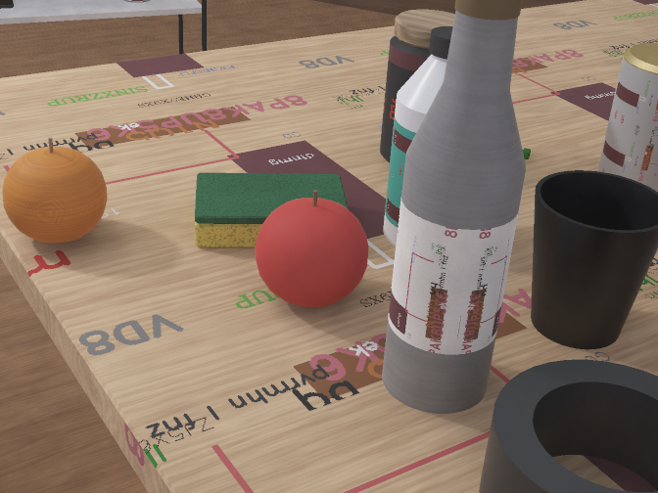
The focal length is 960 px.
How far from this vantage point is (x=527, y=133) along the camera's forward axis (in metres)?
0.871

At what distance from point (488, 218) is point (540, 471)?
122 millimetres

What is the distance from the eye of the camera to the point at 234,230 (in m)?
0.653

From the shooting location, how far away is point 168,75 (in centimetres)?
94.3

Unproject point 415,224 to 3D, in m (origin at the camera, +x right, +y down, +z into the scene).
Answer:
(0.043, -0.011, 0.475)

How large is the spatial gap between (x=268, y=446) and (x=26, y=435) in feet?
4.144

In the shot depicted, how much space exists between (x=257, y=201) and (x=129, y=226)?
93 mm

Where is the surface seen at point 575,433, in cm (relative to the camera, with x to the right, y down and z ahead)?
(12.7, 9.6, 49.1)

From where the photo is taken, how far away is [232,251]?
657 mm

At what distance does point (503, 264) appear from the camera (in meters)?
0.487

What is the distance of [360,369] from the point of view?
0.551 metres

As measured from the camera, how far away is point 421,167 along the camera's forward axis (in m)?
0.462

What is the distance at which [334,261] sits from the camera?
22.32 inches

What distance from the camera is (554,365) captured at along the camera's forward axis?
1.590 ft

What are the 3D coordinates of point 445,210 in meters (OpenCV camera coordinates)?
(0.056, -0.017, 0.461)

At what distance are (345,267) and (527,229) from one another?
19.8 cm

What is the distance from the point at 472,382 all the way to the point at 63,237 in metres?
0.290
